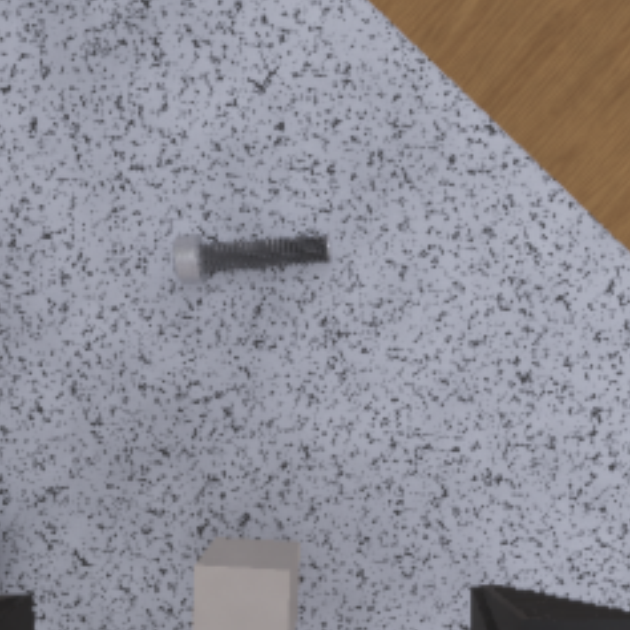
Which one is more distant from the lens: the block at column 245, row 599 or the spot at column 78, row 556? The spot at column 78, row 556
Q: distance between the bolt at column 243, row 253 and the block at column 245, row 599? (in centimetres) 12.9 centimeters
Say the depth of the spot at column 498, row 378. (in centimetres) 28.6 centimeters
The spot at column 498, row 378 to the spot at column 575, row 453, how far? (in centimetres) 4.4 centimeters
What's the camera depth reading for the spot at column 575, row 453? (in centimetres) 28.2 centimeters
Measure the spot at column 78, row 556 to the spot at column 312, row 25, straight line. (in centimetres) 23.2 centimeters
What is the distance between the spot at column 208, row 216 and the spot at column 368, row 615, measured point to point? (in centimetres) 17.5 centimeters
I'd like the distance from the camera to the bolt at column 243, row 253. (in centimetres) 28.1 centimeters
